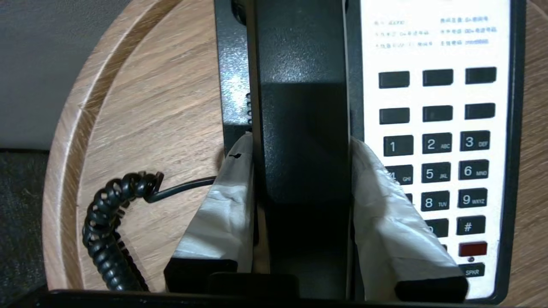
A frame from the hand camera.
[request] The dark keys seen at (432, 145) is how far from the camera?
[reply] 140 mm
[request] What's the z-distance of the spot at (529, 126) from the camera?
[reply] 175 mm
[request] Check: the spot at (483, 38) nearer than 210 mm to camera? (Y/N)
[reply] Y
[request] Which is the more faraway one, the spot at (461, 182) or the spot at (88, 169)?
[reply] the spot at (88, 169)
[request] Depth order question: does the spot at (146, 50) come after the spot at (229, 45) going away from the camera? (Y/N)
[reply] Y
